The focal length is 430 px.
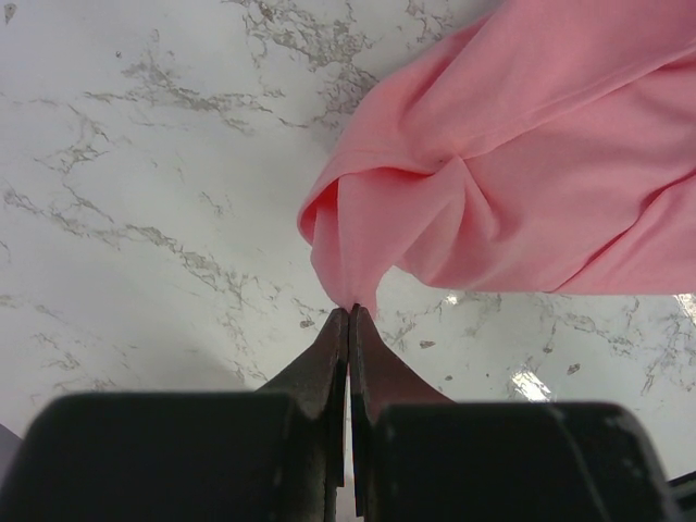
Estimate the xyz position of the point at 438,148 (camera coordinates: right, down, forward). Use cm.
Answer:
(4.3, -5.9, 21.8)

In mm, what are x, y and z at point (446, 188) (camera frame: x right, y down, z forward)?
(48, -38, 222)

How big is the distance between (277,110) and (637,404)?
1.046ft

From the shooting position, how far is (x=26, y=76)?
249 mm

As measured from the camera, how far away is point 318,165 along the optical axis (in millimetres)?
256

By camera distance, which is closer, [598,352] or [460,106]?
[460,106]

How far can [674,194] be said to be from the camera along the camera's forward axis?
0.732ft

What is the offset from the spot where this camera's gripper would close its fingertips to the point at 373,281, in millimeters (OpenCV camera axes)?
(10, -11, 30)

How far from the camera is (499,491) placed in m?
0.029

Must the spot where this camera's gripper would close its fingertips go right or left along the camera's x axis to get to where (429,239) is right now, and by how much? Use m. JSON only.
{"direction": "right", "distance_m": 0.041}

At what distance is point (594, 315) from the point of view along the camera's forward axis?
0.280 meters

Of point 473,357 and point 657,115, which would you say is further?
point 473,357

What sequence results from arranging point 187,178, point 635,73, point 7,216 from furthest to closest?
point 7,216 > point 187,178 > point 635,73

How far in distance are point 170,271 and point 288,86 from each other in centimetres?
14.9

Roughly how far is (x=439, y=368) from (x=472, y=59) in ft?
0.663

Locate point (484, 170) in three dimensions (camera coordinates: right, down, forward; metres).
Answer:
(0.069, -0.049, 0.225)

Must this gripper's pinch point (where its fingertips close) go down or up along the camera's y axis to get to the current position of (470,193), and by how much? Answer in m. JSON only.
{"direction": "up", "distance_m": 0.055}

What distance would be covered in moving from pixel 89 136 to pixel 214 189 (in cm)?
8.3

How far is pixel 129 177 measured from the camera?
0.269m

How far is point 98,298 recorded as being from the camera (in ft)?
1.012

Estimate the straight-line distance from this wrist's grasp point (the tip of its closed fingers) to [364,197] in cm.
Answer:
7.6

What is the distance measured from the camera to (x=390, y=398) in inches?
2.95

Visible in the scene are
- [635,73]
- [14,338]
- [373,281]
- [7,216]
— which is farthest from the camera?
[14,338]

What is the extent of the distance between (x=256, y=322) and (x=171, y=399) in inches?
10.95

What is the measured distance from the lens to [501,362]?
30.0 centimetres

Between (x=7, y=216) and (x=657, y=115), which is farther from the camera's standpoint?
(x=7, y=216)

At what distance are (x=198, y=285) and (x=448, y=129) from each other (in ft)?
0.639
